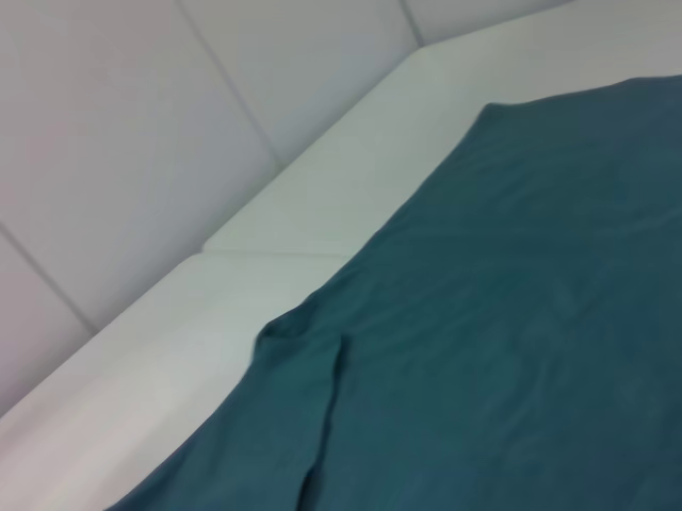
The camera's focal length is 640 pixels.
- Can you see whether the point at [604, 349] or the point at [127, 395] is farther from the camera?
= point at [127, 395]
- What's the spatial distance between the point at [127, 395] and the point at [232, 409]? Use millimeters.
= 195
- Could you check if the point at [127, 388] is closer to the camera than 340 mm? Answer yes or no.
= no
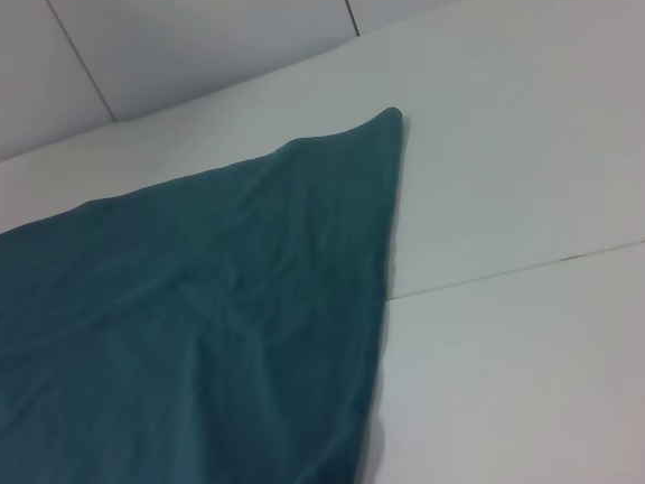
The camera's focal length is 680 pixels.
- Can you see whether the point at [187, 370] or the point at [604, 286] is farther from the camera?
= point at [187, 370]
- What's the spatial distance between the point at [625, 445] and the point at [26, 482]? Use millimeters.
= 312
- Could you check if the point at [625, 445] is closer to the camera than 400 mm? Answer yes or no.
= yes
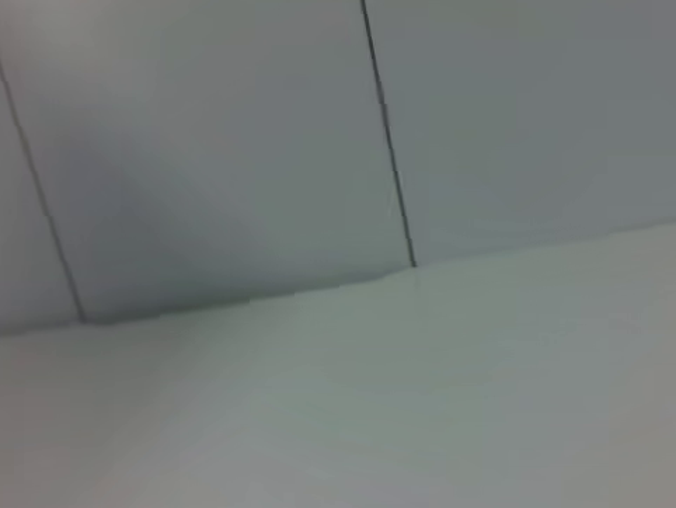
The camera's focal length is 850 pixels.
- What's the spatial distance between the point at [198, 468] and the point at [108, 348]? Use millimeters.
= 335
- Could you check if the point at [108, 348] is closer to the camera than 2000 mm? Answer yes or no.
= yes
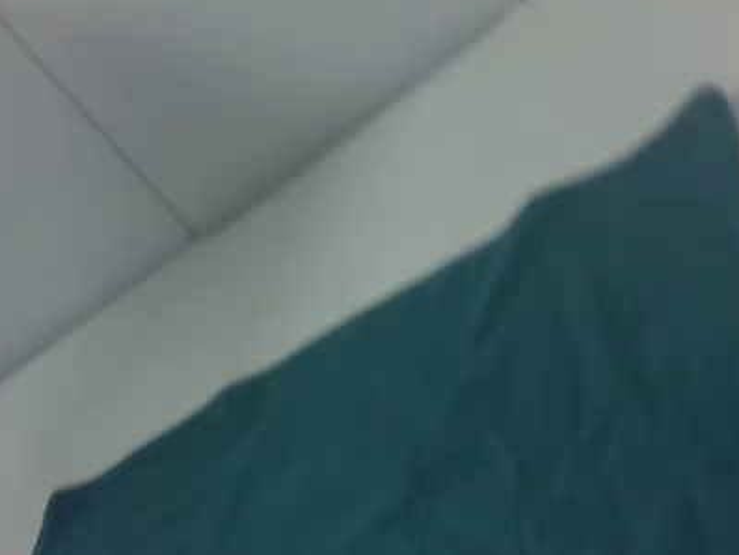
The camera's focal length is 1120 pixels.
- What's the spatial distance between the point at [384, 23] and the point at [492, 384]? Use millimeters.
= 530
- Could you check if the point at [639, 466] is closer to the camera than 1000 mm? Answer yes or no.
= yes
